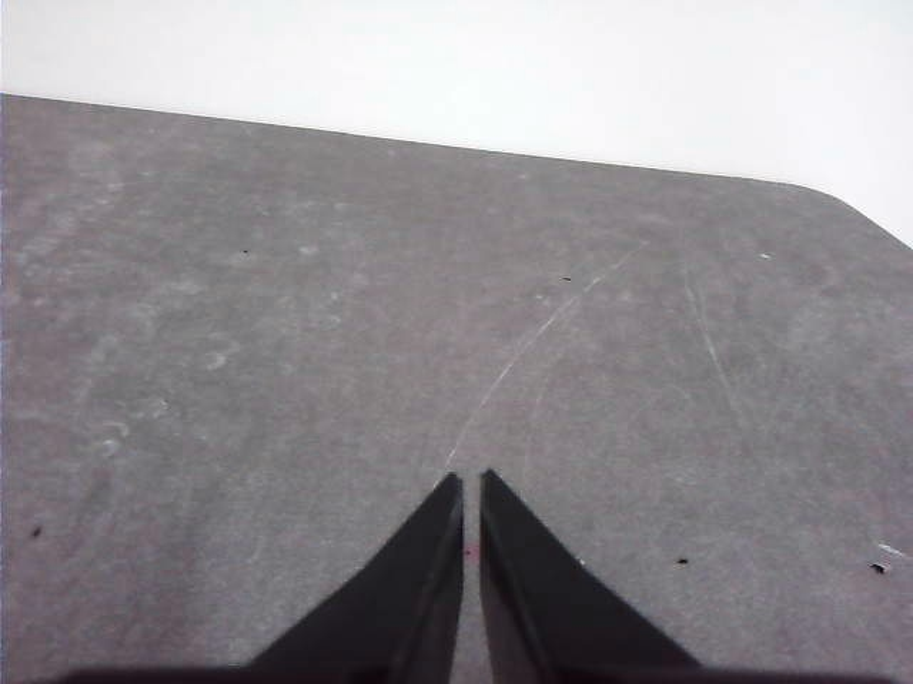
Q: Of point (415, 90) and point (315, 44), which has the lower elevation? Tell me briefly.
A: The one that's lower is point (415, 90).
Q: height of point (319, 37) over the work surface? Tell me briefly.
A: Relative to the work surface, the height of point (319, 37) is 0.088 m.
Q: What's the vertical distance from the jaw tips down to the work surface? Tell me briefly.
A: The tool tip's height over the work surface is 0.118 m.
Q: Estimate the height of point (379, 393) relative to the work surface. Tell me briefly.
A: Relative to the work surface, the height of point (379, 393) is 0.000 m.
